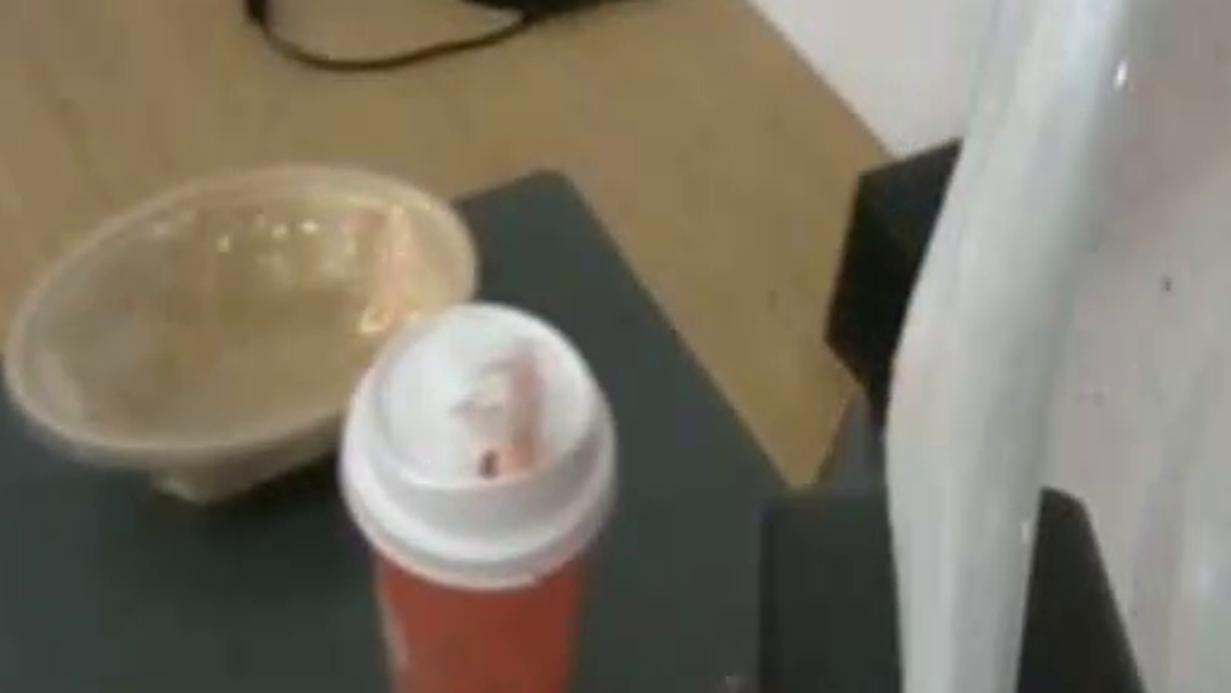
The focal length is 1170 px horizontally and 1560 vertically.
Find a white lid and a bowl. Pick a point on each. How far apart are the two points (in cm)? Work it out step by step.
White lid: at (482, 424), depth ≈ 36.0 cm
Bowl: at (193, 347), depth ≈ 59.4 cm
Offset across the image ≈ 21.3 cm
Depth offset = 59.4 - 36.0 = 23.4 cm
Straight-line distance = √(offset across the image² + depth offset²) = √(21.3² + 23.4²) = 31.6 cm
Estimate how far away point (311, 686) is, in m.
0.530
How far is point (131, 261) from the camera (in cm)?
57.0
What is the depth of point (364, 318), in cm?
61.4
